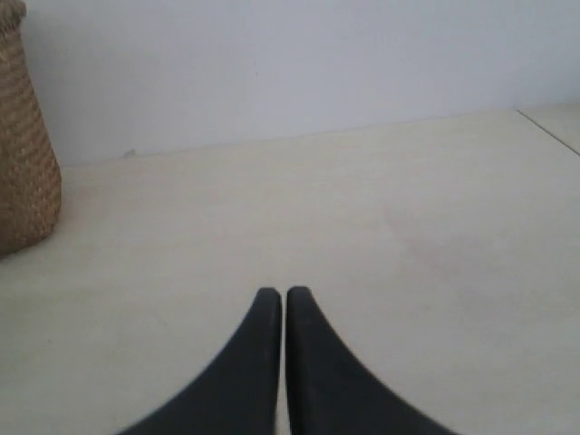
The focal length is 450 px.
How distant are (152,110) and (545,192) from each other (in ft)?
1.72

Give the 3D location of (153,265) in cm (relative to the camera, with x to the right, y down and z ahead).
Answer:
(-13.8, 6.8, 45.8)

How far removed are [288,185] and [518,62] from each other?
392 millimetres

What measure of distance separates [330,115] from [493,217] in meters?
0.30

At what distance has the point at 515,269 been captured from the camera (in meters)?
0.39

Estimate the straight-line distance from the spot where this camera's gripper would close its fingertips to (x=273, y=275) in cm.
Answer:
30.6

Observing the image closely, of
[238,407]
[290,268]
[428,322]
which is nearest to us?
[238,407]

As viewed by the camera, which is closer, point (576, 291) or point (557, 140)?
point (576, 291)

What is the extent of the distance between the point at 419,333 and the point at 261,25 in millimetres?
450

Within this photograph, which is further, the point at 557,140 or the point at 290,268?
the point at 557,140

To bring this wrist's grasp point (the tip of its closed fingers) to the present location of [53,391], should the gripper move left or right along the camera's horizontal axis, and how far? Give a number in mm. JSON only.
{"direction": "left", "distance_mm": 178}

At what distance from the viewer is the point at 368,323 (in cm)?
35.9

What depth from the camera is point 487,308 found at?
1.177 feet

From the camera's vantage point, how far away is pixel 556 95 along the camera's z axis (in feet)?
2.26

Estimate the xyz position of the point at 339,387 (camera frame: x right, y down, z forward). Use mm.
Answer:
(8, 30, 72)

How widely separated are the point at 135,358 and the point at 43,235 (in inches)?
9.28

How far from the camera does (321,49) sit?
62.8 cm

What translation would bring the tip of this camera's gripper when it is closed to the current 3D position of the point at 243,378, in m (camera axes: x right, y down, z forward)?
(-0.007, -0.002, -0.046)

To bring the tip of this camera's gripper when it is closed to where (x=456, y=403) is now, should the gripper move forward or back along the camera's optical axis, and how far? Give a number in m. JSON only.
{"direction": "forward", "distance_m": 0.173}

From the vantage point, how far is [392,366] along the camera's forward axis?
0.32 m

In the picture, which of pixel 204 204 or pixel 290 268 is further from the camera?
pixel 204 204

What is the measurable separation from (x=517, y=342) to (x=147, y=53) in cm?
55.5

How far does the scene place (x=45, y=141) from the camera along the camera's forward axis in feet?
1.71

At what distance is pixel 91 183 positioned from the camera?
636 mm

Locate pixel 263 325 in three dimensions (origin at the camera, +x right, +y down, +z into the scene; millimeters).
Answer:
(-5, 27, 93)

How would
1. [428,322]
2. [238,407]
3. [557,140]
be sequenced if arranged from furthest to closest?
1. [557,140]
2. [428,322]
3. [238,407]

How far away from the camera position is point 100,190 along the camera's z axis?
61.4 centimetres
